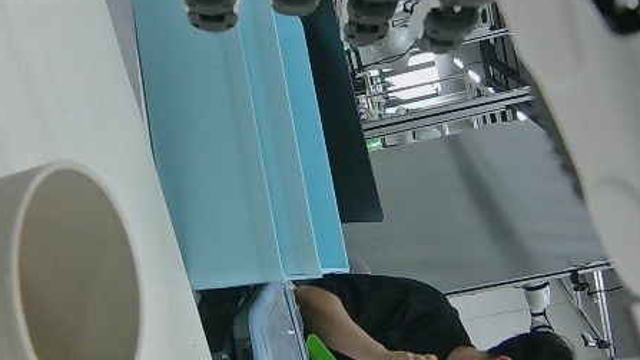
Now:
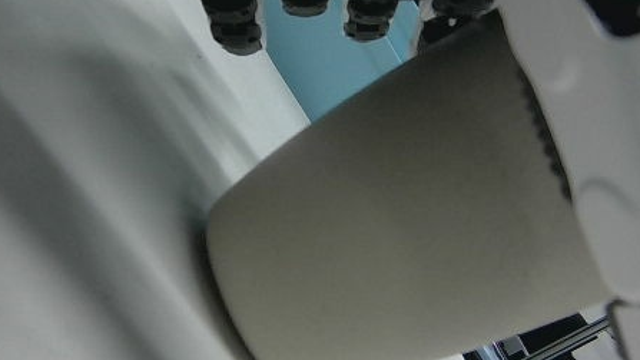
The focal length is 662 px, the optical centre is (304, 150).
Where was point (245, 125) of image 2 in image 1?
hidden
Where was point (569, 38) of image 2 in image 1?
moved
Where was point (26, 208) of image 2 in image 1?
out of view
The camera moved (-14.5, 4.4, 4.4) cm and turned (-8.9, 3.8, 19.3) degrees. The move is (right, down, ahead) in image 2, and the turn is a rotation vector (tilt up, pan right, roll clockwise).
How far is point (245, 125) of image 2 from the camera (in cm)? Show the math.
In image 1: hidden, so can't triangulate
Estimated depth ≈ 30.6 cm
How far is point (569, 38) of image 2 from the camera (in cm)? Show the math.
In image 1: it moved, so can't triangulate
Estimated depth ≈ 7.7 cm
